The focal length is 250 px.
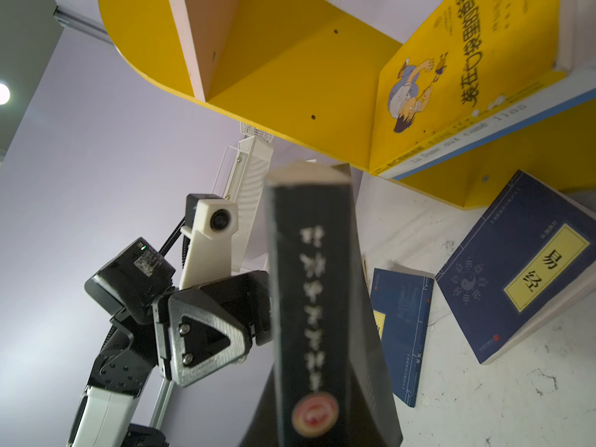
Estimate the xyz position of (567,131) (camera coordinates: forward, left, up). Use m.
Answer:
(0.258, -0.297, 0.095)

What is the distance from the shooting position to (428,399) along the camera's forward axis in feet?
1.183

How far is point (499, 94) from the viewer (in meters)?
0.162

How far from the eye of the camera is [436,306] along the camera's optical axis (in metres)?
0.389

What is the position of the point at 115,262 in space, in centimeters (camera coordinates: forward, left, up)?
(25.8, 17.9, -3.5)

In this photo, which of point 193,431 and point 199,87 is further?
point 193,431

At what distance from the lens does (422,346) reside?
0.391 m

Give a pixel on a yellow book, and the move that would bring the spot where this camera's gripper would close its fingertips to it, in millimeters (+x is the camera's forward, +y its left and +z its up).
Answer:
(459,88), offset (104, -132, 153)

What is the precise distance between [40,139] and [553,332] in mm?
1059

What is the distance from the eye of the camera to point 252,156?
0.628m

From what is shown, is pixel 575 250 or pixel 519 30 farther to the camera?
pixel 575 250

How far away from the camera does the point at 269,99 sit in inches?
12.33

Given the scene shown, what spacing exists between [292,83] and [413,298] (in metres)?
0.371

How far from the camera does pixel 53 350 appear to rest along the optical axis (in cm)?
65.8

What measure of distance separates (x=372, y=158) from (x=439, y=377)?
303mm

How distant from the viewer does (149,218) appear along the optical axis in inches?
28.01

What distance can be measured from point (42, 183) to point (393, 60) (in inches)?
33.84
